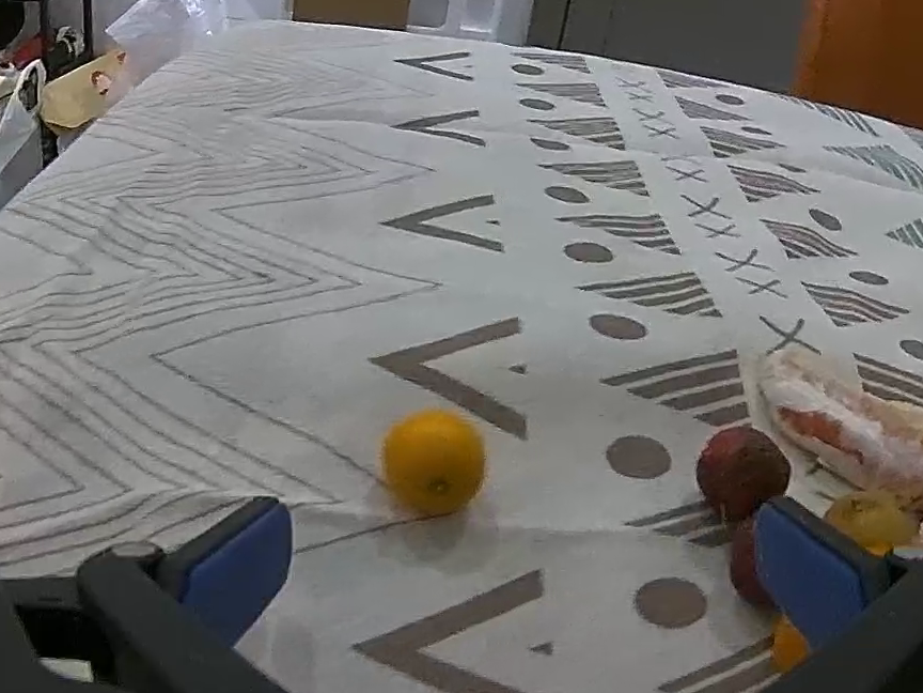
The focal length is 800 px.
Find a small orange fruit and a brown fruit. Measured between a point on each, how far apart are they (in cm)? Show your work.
Small orange fruit: at (431, 456), depth ~ 18.1 cm
Brown fruit: at (739, 471), depth ~ 19.5 cm
Offset in the image plane ~ 7.6 cm
Depth offset = 19.5 - 18.1 = 1.4 cm
Distance = sqrt(offset in the image plane**2 + depth offset**2) = sqrt(7.6**2 + 1.4**2) = 7.7 cm
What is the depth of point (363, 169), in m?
0.312
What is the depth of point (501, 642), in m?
0.165
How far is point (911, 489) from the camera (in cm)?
21.0
